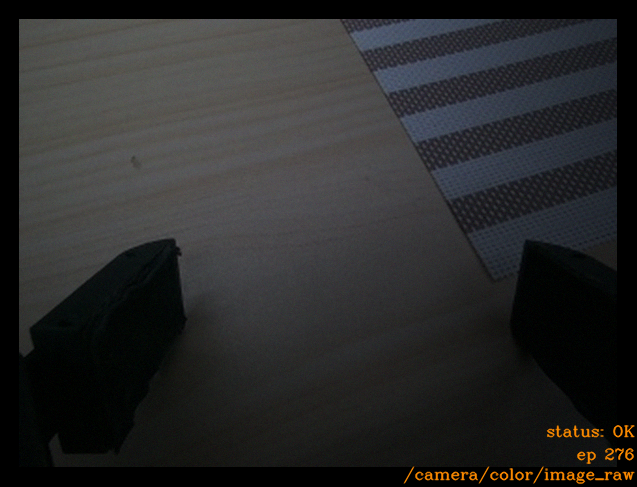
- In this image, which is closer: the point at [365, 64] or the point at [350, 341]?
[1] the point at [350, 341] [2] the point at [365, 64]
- [1] the point at [350, 341]
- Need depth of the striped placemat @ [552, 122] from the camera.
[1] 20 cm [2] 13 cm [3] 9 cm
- [2] 13 cm
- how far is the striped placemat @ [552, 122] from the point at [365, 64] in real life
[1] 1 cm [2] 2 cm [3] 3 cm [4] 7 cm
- [4] 7 cm
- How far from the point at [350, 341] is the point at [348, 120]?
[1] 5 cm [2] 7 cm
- [2] 7 cm
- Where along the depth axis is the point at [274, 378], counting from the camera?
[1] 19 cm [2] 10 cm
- [2] 10 cm
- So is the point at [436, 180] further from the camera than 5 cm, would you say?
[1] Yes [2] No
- [1] Yes
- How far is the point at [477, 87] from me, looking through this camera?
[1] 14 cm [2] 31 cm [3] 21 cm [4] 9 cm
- [1] 14 cm
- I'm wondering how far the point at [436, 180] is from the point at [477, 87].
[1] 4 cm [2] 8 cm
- [1] 4 cm
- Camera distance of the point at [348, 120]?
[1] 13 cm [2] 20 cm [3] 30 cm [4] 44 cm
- [1] 13 cm
